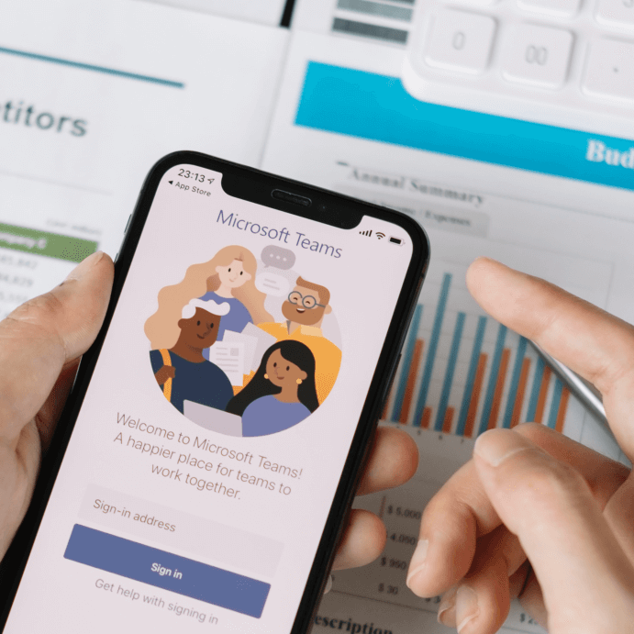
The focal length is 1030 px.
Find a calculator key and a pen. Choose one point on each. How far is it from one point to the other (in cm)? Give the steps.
Calculator key: pixel (536, 55), depth ≈ 28.2 cm
Pen: pixel (576, 385), depth ≈ 27.3 cm
Difference across the image ≈ 9.0 cm
Depth difference = 28.2 - 27.3 = 0.9 cm
Straight-line distance = sqrt(difference across the image^2 + depth difference^2) = sqrt(9.0^2 + 0.9^2) = 9.0 cm
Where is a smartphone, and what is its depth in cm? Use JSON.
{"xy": [202, 472], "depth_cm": 24.3}
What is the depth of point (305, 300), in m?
0.248
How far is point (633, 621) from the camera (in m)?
0.207
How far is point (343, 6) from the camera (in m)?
0.290
